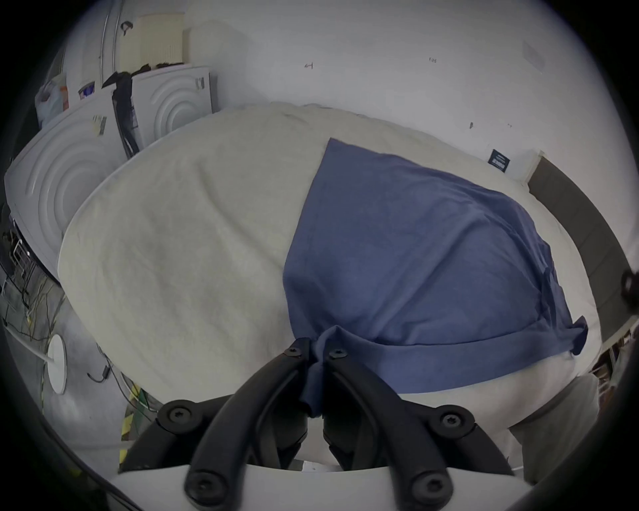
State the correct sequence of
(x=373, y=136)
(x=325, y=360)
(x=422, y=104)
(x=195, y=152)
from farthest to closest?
(x=422, y=104) → (x=373, y=136) → (x=195, y=152) → (x=325, y=360)

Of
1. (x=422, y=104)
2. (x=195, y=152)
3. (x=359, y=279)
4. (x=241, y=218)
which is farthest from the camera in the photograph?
(x=422, y=104)

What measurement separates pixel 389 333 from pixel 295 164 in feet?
0.982

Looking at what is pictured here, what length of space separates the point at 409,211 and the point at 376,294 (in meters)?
0.151

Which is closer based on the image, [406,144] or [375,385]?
[375,385]

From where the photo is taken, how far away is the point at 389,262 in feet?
0.643

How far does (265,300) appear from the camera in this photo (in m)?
0.159

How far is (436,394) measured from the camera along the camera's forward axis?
12.6 cm

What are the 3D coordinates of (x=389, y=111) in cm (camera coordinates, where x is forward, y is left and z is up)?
(80.7, -38.6, 80.6)

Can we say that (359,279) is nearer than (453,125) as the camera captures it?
Yes

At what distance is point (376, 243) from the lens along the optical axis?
21.1cm

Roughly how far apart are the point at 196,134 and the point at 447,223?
2.325ft

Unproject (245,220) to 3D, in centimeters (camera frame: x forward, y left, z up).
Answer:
(21.3, 8.9, 4.3)

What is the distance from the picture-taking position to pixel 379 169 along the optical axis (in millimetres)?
317

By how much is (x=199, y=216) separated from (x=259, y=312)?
0.157m

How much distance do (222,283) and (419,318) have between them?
0.638 ft

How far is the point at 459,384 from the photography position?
0.126m

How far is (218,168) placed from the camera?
291 mm

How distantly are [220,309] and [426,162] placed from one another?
55.0cm

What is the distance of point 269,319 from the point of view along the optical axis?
5.92 inches

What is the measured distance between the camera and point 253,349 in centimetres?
13.4

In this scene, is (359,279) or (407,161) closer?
(359,279)

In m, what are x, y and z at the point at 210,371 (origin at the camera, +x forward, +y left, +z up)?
(0.118, 0.089, -0.093)
